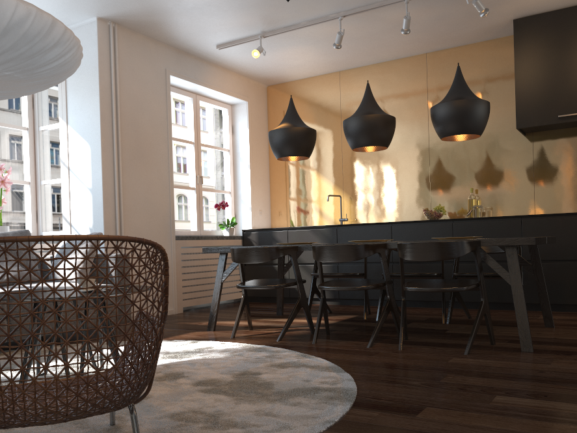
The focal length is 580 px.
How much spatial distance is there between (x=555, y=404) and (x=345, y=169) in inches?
196

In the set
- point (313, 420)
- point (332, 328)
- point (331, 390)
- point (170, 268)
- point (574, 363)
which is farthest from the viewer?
point (170, 268)

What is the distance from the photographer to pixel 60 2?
16.2 ft

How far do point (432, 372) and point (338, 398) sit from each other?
71cm

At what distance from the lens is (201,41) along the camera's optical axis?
236 inches

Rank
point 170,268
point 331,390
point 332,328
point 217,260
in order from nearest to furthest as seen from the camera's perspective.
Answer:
point 331,390 < point 332,328 < point 170,268 < point 217,260

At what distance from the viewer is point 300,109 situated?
7.44 m

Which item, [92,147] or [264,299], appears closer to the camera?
[92,147]

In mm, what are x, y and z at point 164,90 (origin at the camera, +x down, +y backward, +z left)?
(-1293, -5992, 1278)

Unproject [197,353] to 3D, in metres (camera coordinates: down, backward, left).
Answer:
(0.86, -3.56, 0.57)

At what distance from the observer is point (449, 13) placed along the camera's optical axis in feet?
18.2

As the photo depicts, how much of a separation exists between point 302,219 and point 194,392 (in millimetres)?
4891

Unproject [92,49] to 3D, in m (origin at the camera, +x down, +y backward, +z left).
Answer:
(-1.52, -5.29, 1.78)

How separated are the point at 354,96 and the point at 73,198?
352 cm

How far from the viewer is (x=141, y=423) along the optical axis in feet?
7.03

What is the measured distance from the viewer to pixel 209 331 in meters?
4.61

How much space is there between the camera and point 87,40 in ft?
17.5

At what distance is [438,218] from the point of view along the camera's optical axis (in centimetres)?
601

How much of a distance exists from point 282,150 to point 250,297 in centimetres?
267

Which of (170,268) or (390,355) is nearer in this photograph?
(390,355)

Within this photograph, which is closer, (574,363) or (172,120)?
(574,363)

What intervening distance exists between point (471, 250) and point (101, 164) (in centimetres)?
335

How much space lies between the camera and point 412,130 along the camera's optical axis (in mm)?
6688
